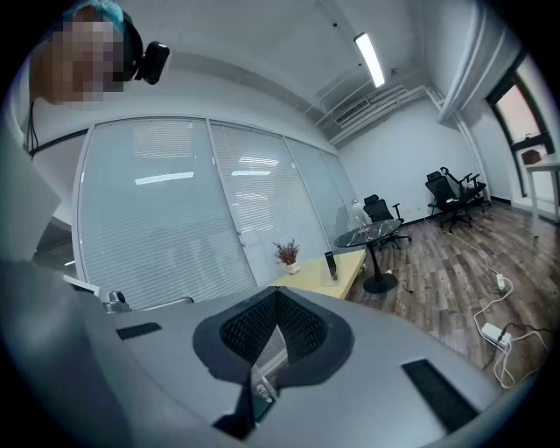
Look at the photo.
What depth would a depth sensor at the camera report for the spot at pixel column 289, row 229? Looks like 133.6 cm.
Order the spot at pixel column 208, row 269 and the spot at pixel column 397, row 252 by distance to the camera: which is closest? The nearer one is the spot at pixel column 208, row 269.
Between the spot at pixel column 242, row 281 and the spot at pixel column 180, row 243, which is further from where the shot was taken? The spot at pixel column 242, row 281 lies farther out.
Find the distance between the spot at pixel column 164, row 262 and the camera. That's 63.6 cm.
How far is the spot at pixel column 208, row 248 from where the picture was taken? The spot at pixel column 208, row 248 sits about 83.6 cm away.
